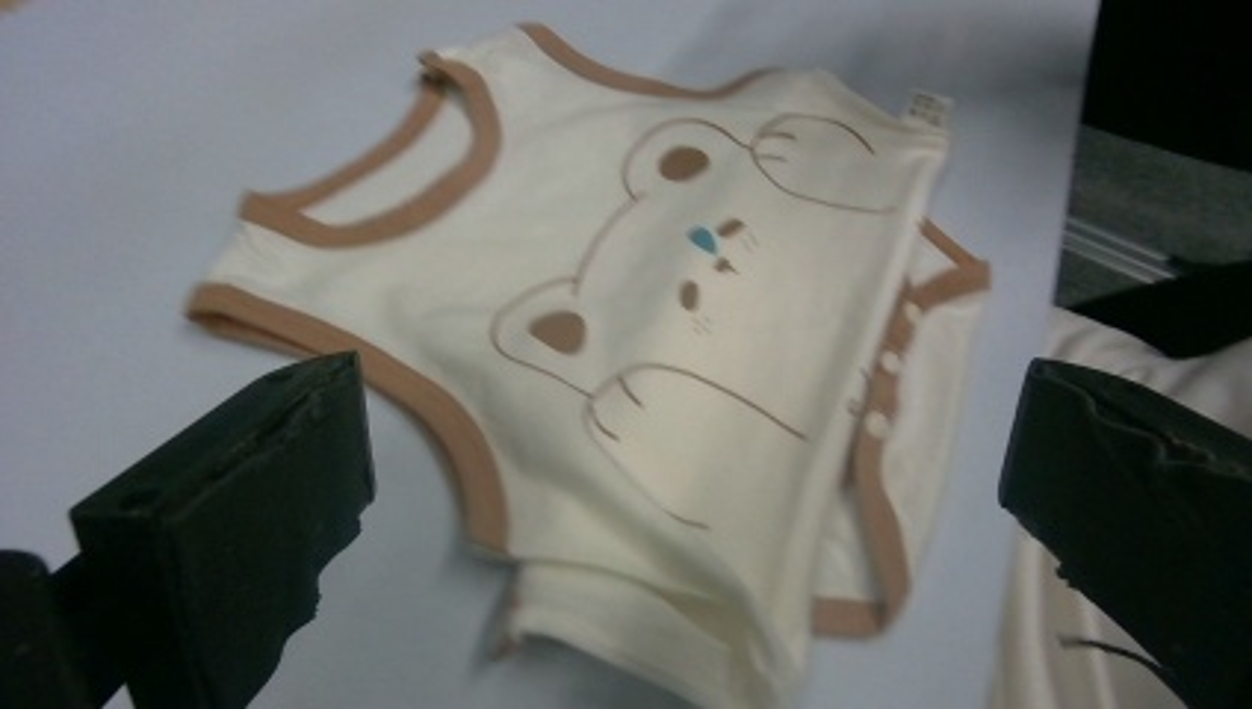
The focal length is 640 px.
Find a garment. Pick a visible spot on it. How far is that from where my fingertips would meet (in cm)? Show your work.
Where the fingertips would meet: pixel (680, 397), depth ~ 11.4 cm
Garment: pixel (624, 267), depth ~ 25.7 cm
Ahead = object depth - fingertip depth = 25.7 - 11.4 = 14.3 cm
Right of the fingertips ~ -1.0 cm
Down from the fingertips ~ -4.3 cm
Distance = sqrt(ahead**2 + right**2 + down**2) = sqrt(14.3**2 + (-1.0)**2 + (-4.3)**2) = 15.0 cm
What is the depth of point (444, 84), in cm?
31.1
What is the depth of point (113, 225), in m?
0.247
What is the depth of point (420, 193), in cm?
27.0
